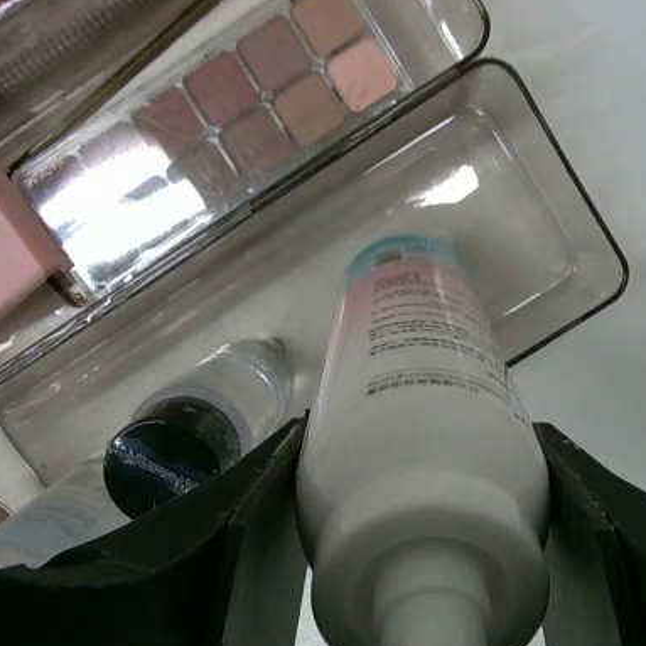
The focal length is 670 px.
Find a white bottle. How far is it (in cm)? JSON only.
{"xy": [422, 479], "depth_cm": 9.6}
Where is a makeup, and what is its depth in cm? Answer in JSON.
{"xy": [292, 76], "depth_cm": 21.7}
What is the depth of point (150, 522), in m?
0.089
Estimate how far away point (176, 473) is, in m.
0.164
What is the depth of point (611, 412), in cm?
25.7
